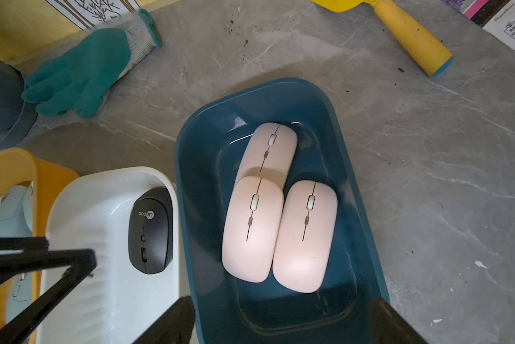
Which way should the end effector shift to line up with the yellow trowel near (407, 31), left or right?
right
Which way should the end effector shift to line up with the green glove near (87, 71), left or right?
left
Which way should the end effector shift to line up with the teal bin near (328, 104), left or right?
right
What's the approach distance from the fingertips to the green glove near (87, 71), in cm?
approx. 29.1 centimeters
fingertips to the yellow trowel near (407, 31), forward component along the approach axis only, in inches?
approx. 8.7 inches
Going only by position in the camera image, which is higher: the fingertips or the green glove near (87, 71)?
the green glove near (87, 71)
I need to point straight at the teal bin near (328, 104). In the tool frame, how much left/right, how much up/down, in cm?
right 4.7 centimeters, up 6.3 centimeters
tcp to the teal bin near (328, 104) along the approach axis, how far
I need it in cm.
approx. 14.5 centimeters
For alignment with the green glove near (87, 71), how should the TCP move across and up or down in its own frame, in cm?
left 28.2 centimeters, up 8.9 centimeters
